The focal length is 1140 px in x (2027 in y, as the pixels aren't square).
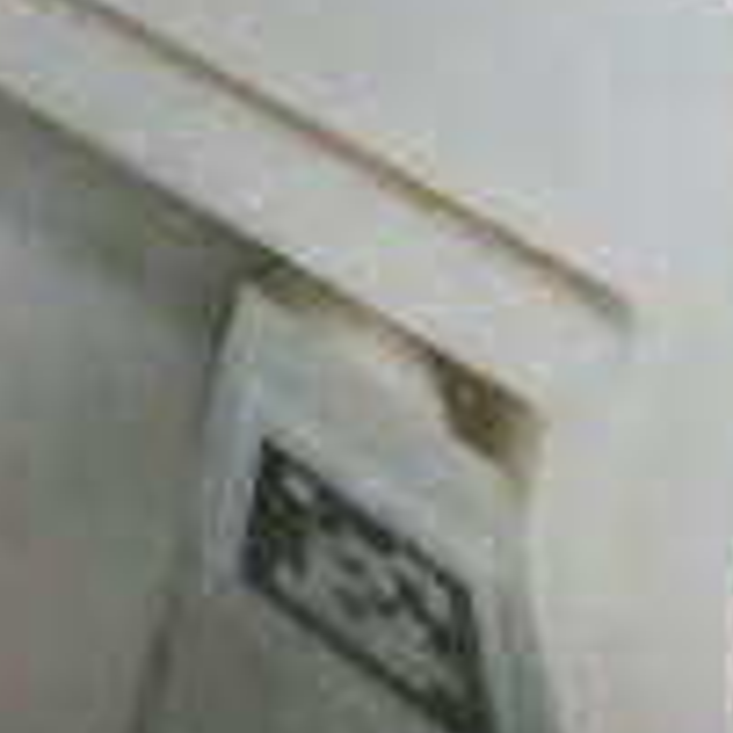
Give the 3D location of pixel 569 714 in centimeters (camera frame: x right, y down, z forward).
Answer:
(2.2, 2.2, 13.0)

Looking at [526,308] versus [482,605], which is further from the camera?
[526,308]

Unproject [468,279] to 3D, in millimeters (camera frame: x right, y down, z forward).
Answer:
(11, -5, 124)

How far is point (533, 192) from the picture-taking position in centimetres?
12.2

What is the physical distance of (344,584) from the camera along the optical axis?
0.09 meters

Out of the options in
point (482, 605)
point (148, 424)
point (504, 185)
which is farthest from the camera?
point (148, 424)

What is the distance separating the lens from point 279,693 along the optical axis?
0.08 m

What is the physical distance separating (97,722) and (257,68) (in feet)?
0.22

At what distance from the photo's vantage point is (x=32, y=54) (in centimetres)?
11.9

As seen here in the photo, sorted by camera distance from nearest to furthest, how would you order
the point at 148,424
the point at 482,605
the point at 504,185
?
the point at 482,605, the point at 504,185, the point at 148,424

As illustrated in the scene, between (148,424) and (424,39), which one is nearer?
(424,39)

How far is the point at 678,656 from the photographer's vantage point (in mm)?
129

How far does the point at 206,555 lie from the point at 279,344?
0.128 feet

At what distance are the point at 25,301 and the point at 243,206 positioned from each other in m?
0.04

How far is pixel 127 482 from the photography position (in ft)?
0.51

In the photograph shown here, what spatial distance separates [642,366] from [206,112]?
1.92 inches

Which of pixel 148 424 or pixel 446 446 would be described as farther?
pixel 148 424

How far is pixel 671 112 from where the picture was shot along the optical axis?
4.79 inches

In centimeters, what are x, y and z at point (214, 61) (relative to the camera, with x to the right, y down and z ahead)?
(-1.6, -1.8, 12.0)

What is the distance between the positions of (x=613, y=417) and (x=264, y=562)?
51 mm

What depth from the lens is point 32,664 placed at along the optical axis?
0.16 metres

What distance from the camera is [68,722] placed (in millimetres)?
159

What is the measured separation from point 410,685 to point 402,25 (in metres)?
0.05
